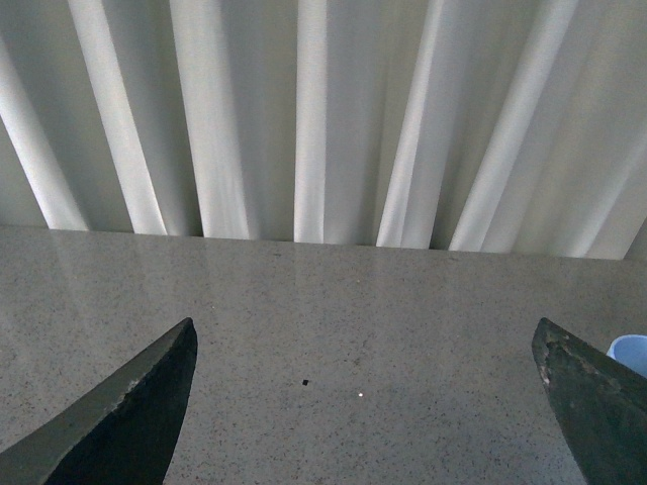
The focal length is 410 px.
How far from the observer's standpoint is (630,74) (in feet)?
1.62

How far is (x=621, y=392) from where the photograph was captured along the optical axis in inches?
2.85

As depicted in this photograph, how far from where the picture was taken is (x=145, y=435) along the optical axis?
76mm

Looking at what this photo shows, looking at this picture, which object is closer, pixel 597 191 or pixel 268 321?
pixel 268 321

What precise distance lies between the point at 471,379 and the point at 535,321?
0.470ft

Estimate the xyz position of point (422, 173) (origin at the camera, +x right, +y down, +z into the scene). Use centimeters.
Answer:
(14.0, -10.6, 56.8)

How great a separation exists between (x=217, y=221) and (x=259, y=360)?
0.28 meters

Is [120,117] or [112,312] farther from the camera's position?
[120,117]

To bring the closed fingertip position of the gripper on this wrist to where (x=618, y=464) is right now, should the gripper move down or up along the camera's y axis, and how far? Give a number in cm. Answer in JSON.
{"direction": "down", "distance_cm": 1.9}

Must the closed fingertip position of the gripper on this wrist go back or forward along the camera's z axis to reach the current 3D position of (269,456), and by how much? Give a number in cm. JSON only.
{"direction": "forward", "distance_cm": 25.0}

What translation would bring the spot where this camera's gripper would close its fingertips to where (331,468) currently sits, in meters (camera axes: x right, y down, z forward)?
(-0.002, 0.167, 0.242)

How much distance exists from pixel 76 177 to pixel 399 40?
0.53m

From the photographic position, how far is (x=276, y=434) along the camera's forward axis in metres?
0.37

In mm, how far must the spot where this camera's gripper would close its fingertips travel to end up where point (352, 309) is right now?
424

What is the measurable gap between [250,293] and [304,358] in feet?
0.46

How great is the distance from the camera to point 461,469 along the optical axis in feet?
1.13

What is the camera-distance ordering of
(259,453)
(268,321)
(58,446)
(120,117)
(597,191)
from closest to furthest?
(58,446), (259,453), (268,321), (120,117), (597,191)

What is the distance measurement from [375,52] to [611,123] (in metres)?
0.33

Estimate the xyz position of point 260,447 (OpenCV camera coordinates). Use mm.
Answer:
(-56, 178, 358)

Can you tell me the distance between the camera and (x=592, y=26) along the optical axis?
1.522ft

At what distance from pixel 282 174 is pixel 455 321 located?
1.085 feet

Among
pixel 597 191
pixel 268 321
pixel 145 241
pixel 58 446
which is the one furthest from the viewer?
pixel 145 241

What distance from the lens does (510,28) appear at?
1.591 feet

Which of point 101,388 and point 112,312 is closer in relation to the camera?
point 101,388

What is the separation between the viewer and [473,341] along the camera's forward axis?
476 mm

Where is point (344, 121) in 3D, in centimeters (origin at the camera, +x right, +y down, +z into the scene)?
(2.9, -17.1, 54.3)

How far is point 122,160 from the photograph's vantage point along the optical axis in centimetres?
59.1
